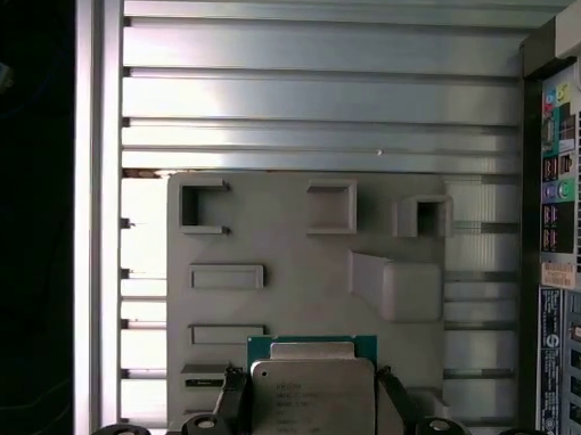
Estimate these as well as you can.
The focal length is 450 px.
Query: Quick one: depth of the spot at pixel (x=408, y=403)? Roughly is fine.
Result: 13 centimetres, roughly.
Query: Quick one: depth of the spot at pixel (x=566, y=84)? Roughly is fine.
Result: 32 centimetres, roughly.
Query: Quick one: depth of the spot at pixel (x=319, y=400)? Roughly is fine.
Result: 15 centimetres, roughly.
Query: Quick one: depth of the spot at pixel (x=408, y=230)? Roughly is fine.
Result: 32 centimetres, roughly.
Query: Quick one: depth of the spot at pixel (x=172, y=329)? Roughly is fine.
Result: 34 centimetres, roughly.
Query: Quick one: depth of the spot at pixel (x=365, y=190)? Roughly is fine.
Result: 36 centimetres, roughly.
